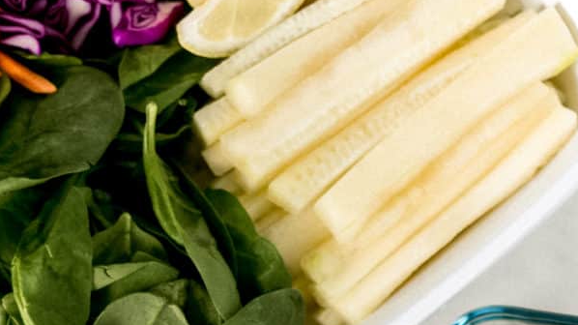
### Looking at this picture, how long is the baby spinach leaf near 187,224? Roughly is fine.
6 centimetres

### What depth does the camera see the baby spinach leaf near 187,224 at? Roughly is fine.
64 centimetres

